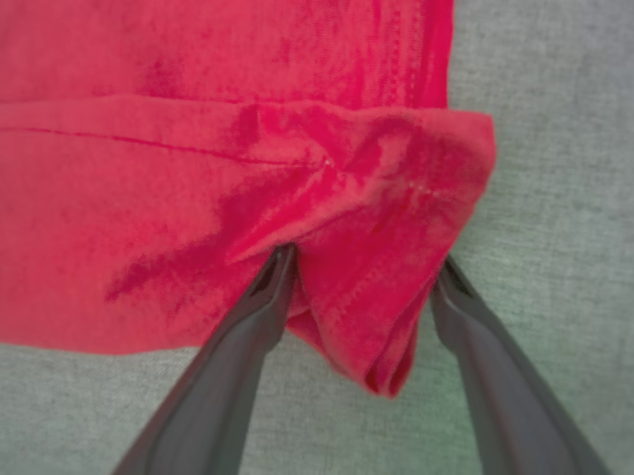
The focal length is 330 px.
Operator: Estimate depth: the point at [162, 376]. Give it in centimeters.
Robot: 11.3 centimeters
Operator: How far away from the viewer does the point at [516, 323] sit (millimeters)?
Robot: 90 millimeters
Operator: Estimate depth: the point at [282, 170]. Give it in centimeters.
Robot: 9.4 centimeters
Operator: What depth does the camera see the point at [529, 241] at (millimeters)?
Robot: 87 millimeters
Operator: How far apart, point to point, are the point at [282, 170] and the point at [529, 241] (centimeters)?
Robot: 7.4 centimeters
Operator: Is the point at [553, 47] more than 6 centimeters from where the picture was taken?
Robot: yes
